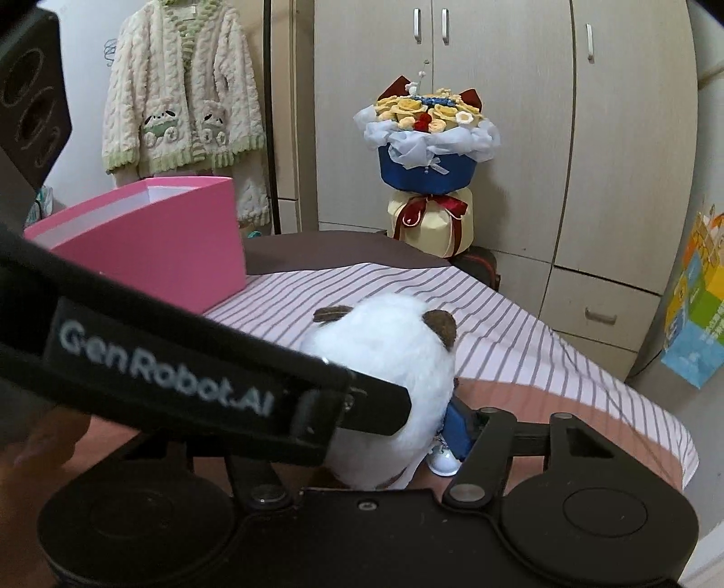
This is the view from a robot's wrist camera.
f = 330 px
Depth reading at the open pink box @ 150,244, in inches? Reply in plain English.
Answer: Approximately 8.4 in.
Depth reading at the knitted cardigan @ 180,91, in inches? Reply in plain English.
Answer: Approximately 29.1 in.
Depth reading at point 446,399, in inches? Reply in plain English.
Answer: Approximately 5.1 in.
Depth reading at the wrapped flower bouquet @ 430,149, in inches? Reply in plain English.
Answer: Approximately 20.9 in.
Depth reading at point 424,410, in inches? Reply in plain English.
Answer: Approximately 4.8 in.
